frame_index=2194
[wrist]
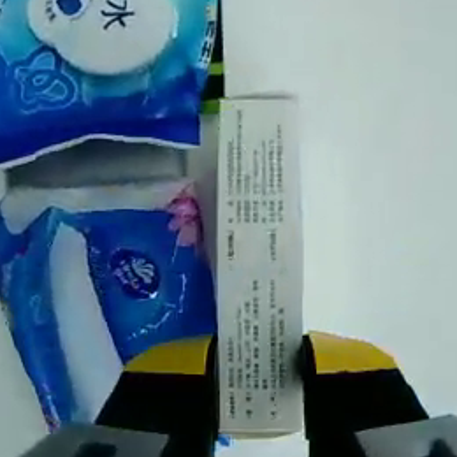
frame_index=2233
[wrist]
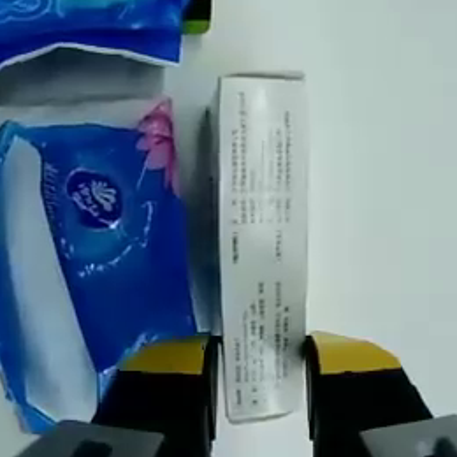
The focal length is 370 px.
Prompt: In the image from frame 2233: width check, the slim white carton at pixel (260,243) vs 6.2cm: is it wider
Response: No.

